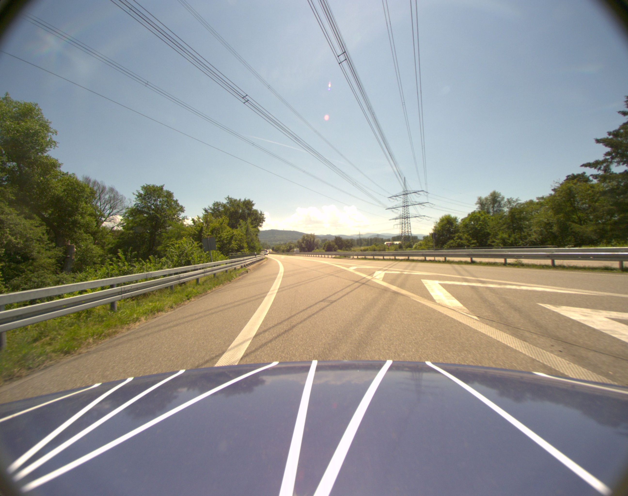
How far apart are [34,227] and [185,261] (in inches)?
1188

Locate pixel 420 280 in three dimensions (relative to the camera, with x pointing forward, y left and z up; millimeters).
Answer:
(9508, -4544, -1279)

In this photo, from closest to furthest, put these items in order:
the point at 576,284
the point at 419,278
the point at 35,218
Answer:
the point at 576,284 → the point at 419,278 → the point at 35,218

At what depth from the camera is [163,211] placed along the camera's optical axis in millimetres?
45604

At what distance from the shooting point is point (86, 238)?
35.0m

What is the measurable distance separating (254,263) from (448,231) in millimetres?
52667

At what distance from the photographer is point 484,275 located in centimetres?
978

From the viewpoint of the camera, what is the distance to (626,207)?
2476 cm

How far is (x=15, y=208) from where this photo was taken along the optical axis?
90.0 feet

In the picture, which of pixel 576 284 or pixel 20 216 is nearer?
pixel 576 284

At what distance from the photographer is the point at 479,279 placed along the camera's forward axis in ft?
28.9

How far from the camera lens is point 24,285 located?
903 inches

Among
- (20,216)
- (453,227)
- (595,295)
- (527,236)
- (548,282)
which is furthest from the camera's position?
(453,227)

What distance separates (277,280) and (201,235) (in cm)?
1961

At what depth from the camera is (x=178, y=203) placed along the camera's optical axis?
42180mm

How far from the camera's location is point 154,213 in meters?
38.2

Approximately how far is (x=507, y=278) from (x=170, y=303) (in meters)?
12.1

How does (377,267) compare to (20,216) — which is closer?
(377,267)

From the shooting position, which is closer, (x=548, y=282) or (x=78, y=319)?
(x=78, y=319)

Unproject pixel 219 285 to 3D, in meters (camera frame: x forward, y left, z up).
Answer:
(10.42, 4.50, -1.67)

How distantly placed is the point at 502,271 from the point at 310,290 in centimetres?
935

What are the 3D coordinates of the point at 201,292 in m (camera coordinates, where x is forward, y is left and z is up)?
(8.71, 4.49, -1.67)

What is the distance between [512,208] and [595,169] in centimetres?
1541
